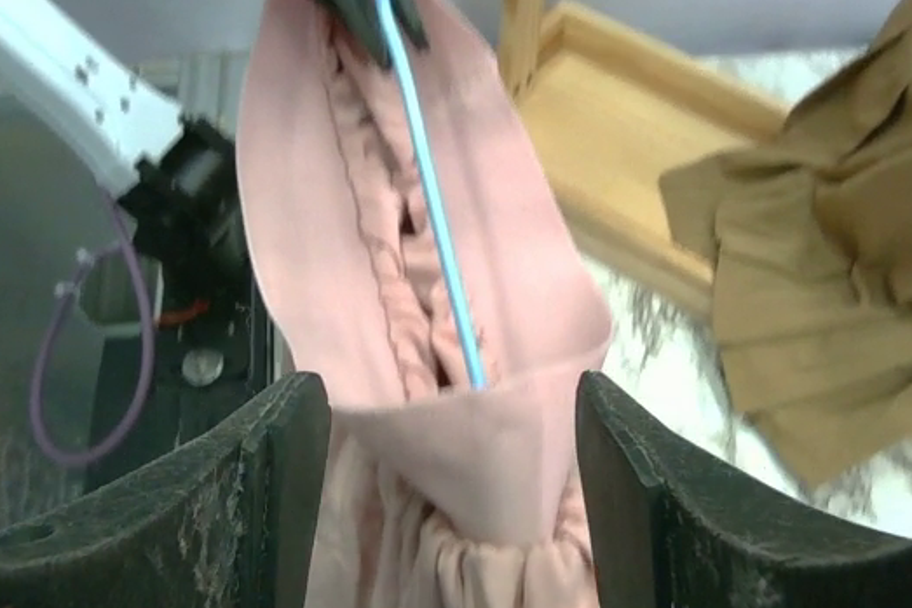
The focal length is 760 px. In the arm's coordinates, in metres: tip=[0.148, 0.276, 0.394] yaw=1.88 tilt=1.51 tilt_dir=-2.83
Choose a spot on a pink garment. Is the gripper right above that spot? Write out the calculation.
Pink garment: pixel (449, 472)
Going straight down, the gripper lands at: (444, 468)
Error right in the picture ≈ 0.001 m
Error up in the picture ≈ 0.001 m
Picture right, in the arm's axes = (cos(yaw), sin(yaw)) = (cos(1.88), sin(1.88)) = (-0.304, 0.953)
Picture up, in the arm's axes = (-sin(yaw), cos(yaw)) = (-0.953, -0.304)
Move = error right × picture right + error up × picture up = 0.001 × (-0.304, 0.953) + 0.001 × (-0.953, -0.304) = (-0.001, 0.001) m
Goal = tip + move = (0.148, 0.276) + (-0.001, 0.001) = (0.147, 0.277) m
Length of the move = √((-0.001)² + 0.001²) = 0.001 m
Lined up (within 0.02 m)? 0.001 < 0.02, so yes
